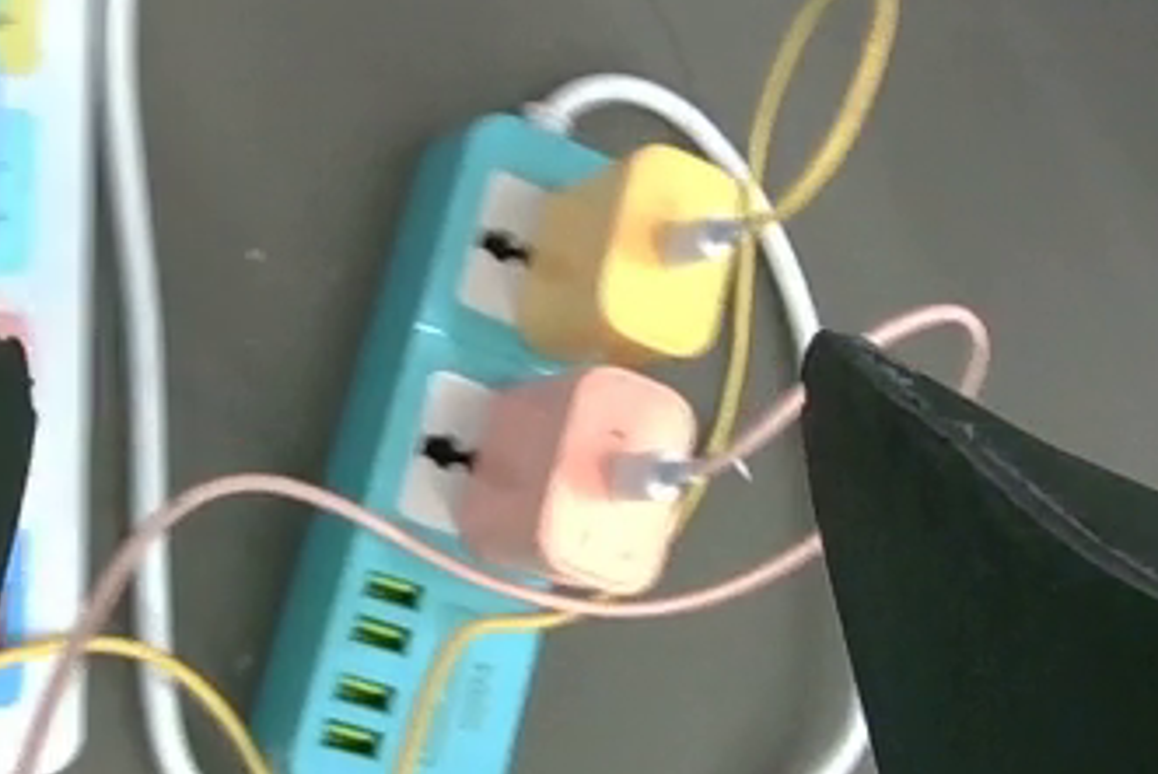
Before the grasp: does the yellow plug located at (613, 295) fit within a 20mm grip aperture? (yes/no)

no

